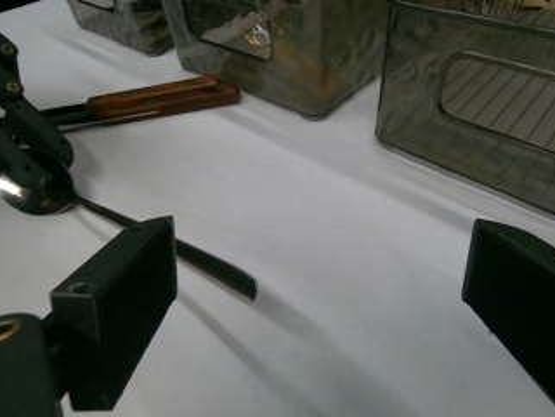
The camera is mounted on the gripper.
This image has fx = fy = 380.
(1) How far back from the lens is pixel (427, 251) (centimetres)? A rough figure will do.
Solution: I'd say 16 centimetres.
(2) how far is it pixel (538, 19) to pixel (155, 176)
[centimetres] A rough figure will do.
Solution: Somewhere around 34 centimetres.
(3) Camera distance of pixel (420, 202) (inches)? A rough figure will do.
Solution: It's about 7 inches away.
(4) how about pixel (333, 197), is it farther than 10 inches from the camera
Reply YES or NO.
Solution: NO
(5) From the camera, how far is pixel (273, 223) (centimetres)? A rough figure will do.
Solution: That's 19 centimetres.
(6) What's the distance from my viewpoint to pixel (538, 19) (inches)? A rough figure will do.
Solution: Maybe 12 inches.
